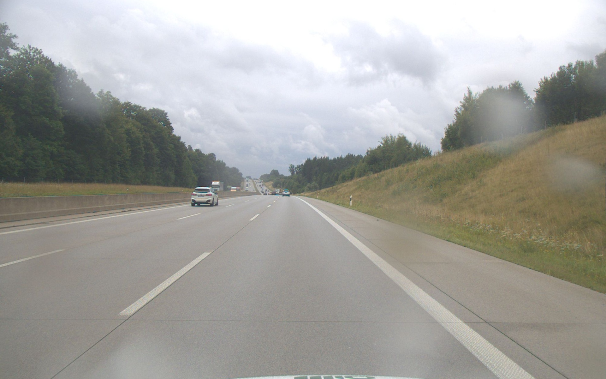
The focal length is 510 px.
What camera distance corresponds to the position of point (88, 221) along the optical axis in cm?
2254

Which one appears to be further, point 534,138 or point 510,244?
point 534,138

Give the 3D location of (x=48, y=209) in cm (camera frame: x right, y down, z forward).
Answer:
(-1196, 100, 2344)

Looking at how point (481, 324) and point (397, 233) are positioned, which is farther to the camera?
point (397, 233)

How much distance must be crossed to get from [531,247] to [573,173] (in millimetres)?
14387

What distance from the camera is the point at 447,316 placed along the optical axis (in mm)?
6253

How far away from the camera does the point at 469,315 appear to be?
6341 millimetres

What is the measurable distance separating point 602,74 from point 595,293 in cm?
5709

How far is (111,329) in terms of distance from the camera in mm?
5471

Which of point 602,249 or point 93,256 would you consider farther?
point 602,249

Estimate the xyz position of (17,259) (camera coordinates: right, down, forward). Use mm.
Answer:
(-6062, 1448, 10621)

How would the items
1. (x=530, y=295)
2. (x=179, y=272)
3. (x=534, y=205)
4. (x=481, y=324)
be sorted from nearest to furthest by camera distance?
1. (x=481, y=324)
2. (x=530, y=295)
3. (x=179, y=272)
4. (x=534, y=205)

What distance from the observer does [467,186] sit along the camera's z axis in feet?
118

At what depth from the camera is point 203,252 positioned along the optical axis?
1201 cm

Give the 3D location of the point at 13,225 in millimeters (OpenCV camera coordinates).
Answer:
(-11038, 1407, 19094)

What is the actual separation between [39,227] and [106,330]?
1519 centimetres

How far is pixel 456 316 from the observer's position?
6206mm

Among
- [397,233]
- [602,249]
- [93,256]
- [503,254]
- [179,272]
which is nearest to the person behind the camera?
[179,272]

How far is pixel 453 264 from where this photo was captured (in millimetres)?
10565

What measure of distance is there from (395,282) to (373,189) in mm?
62777

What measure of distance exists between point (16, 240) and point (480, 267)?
12194 mm

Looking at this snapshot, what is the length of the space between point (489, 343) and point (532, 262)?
20.4 ft

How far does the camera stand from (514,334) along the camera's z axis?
18.2 ft
